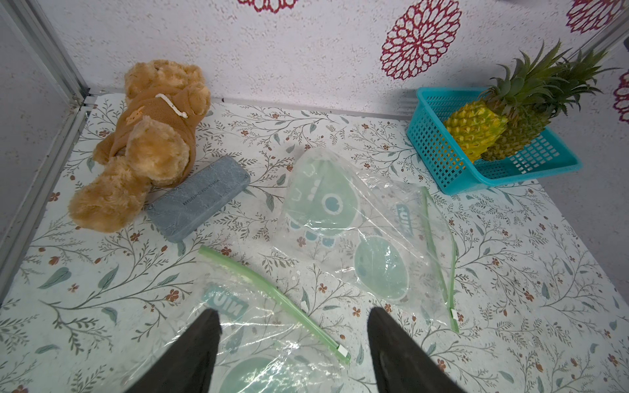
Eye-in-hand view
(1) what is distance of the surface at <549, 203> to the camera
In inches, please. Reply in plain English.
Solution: The camera is separated from the surface at <549, 203> by 22.5 inches.
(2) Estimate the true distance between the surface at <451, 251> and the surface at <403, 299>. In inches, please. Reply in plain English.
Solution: Measured point to point, the surface at <451, 251> and the surface at <403, 299> are 5.9 inches apart.
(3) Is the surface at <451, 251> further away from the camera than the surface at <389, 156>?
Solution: no
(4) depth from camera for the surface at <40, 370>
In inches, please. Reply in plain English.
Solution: The depth of the surface at <40, 370> is 10.0 inches.
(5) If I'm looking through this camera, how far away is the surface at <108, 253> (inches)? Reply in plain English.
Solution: The distance from the camera to the surface at <108, 253> is 12.9 inches.
